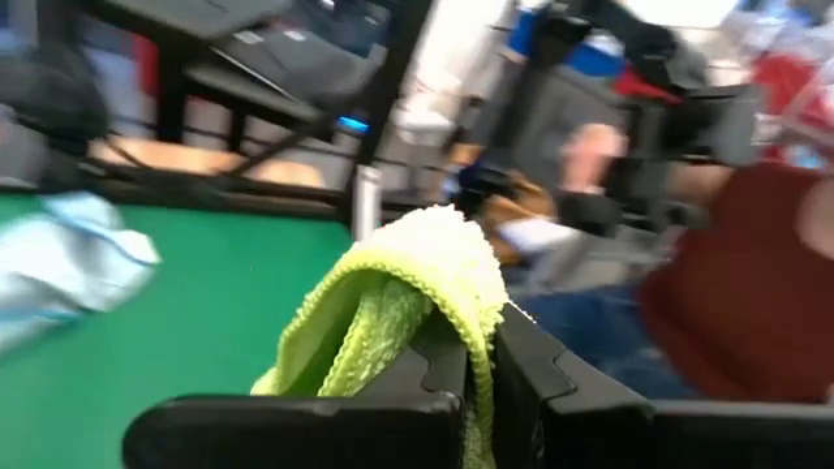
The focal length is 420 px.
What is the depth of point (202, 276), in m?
0.491
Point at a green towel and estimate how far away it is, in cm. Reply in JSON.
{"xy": [366, 288], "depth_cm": 9.6}
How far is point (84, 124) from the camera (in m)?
0.461
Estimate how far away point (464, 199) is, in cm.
78.6
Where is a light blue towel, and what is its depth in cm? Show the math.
Location: (76, 261)
Edge pixels: (44, 212), (84, 316)
Apparent size = sqrt((84 - 44)**2 + (316 - 212)**2) = 111 px
True size ~ 10.7 cm
Distance from the camera = focal length * true size / apparent size = 420 * 10.7 / 111 = 40.5 cm
